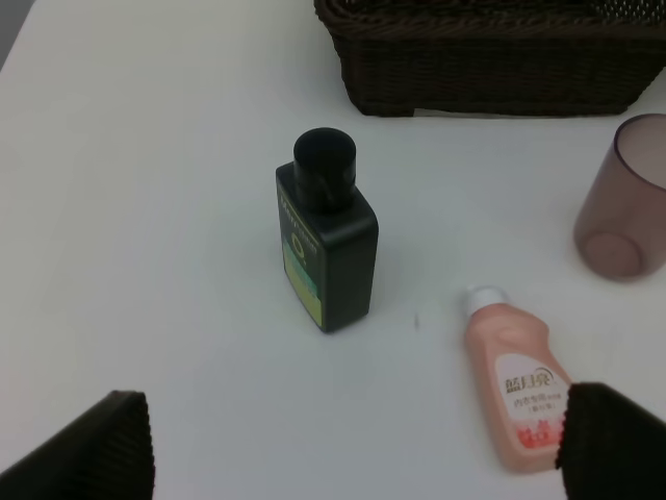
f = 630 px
Operator: Who is nearer to the camera, the dark basket located at (537,57) or the dark bottle located at (329,228)?
Robot: The dark bottle.
Operator: From where this photo was taken, how far away is the mauve tumbler located at (620,226)? Give it in centimeters. No need to be exact.
Robot: Around 41 cm.
Operator: Edge to edge, how wide is the pink squeeze bottle located at (523,384)? Give it in centimeters. No need to be exact.
Robot: Around 5 cm.
Operator: The pink squeeze bottle located at (523,384) is how far from the camera? Give it in centimeters. No need to be exact.
Robot: Around 37 cm.
